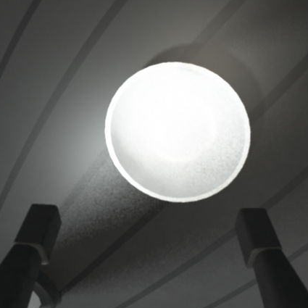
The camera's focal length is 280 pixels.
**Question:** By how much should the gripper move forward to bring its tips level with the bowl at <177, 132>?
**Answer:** 10.2 cm

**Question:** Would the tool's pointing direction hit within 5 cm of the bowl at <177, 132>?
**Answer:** yes

